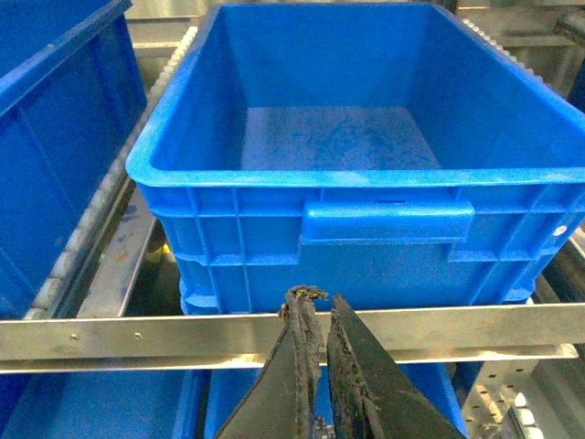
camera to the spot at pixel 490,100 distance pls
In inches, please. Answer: Approx. 15 in
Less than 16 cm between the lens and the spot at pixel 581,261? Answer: No
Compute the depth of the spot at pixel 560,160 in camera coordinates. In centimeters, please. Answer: Approx. 29 cm
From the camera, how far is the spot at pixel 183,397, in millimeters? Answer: Approx. 647 mm
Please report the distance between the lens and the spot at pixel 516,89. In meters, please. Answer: Approx. 0.34 m
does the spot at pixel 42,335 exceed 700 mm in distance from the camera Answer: No
